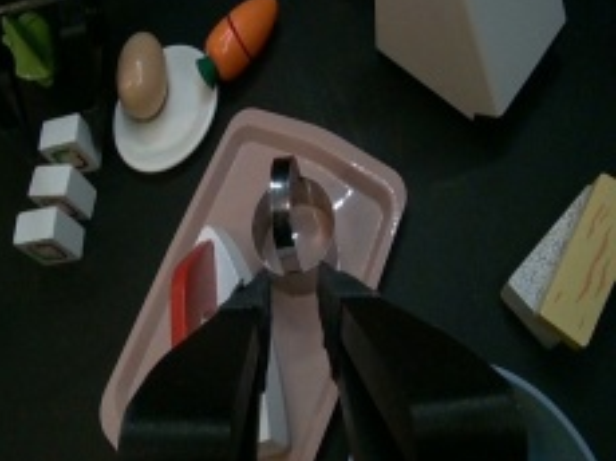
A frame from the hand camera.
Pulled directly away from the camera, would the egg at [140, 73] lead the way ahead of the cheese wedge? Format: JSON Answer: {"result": "yes"}
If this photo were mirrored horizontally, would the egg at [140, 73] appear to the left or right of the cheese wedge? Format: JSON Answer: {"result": "right"}
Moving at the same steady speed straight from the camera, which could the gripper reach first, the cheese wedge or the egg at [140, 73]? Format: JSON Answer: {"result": "the cheese wedge"}
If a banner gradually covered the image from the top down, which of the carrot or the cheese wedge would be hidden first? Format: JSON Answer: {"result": "the carrot"}
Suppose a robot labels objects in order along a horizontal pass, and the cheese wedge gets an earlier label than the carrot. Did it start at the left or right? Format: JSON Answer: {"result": "right"}
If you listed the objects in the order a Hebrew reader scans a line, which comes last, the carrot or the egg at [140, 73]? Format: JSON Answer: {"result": "the egg"}
